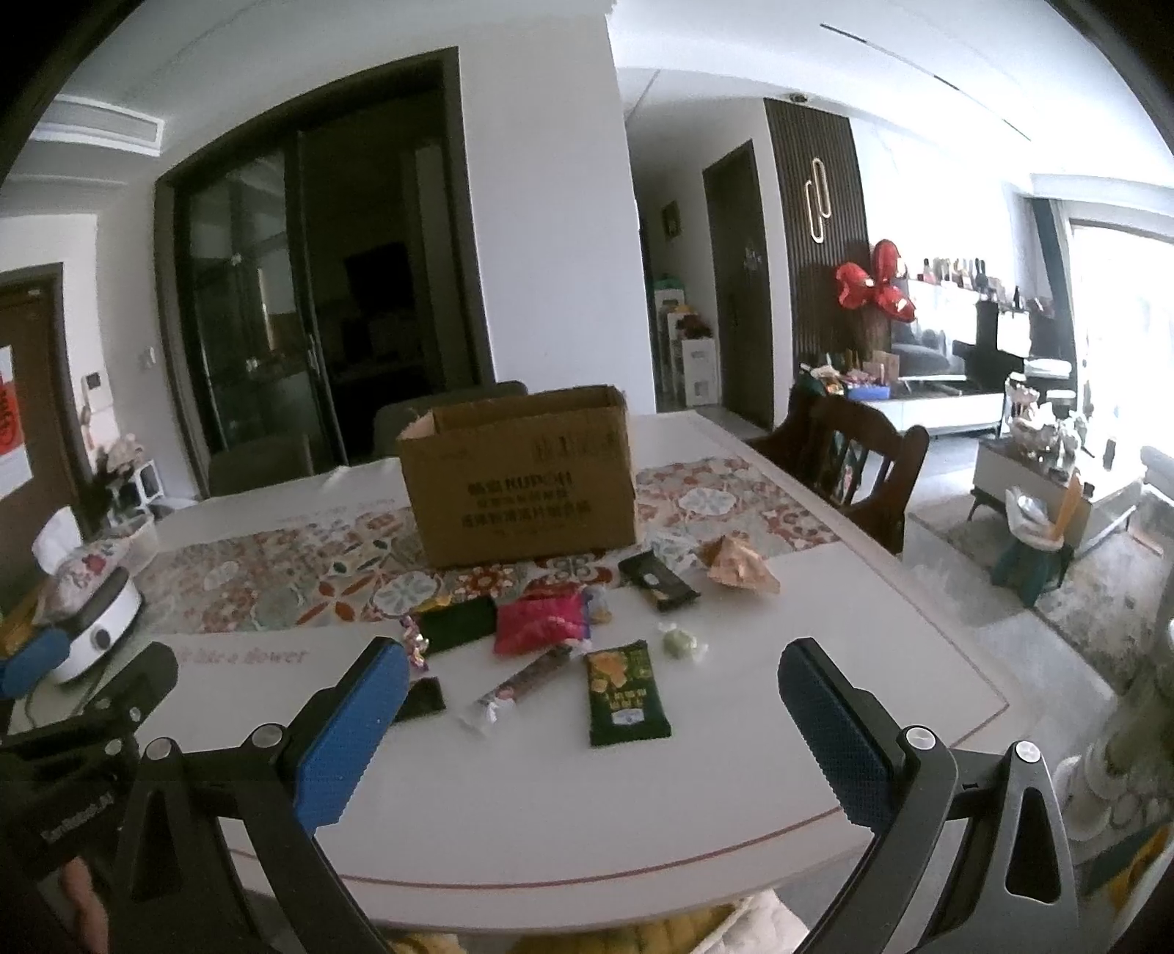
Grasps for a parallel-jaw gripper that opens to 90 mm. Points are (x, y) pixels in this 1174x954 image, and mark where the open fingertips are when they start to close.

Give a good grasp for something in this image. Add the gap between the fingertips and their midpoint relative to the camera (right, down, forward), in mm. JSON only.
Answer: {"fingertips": [[666, 660], [699, 635]], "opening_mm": 38, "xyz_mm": [69, 110, 334]}

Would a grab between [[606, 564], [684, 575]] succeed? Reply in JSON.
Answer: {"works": false, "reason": "blocked"}

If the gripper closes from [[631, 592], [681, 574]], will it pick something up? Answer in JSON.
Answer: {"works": true}

